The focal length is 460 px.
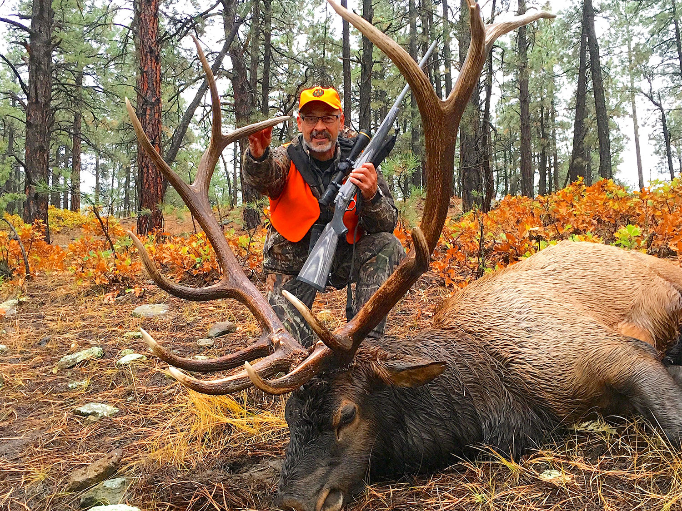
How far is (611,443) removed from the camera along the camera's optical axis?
233 cm

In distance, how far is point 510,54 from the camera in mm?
25719

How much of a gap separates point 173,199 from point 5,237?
9469 mm

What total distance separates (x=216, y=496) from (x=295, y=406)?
1.84 ft

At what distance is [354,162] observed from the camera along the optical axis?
136 inches

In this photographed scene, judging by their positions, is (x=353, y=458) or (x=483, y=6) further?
(x=483, y=6)

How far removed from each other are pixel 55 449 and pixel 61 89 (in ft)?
40.1

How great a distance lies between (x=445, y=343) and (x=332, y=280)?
4.59 feet

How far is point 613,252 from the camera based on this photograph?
11.3 feet

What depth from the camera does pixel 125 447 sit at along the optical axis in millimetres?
2805

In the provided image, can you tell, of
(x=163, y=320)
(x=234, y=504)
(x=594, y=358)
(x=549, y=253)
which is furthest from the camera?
(x=163, y=320)

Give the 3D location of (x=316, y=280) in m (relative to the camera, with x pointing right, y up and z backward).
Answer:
(-0.16, -0.16, -2.94)

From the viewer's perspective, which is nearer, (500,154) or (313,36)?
(313,36)

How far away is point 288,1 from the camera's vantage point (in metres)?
11.8

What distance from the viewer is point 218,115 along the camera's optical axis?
2.82 m

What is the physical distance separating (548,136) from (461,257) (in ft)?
98.2

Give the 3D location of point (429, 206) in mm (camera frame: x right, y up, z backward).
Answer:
(428, 234, -2215)

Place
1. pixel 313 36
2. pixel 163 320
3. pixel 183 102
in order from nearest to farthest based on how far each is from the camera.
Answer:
pixel 163 320, pixel 313 36, pixel 183 102

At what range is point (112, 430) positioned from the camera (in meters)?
3.04

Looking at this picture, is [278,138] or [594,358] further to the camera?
[278,138]

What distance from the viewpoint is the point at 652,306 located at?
3.09 metres

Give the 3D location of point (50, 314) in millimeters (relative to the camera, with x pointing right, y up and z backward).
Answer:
(-3502, -712, -5535)

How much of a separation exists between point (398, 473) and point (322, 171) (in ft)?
7.60
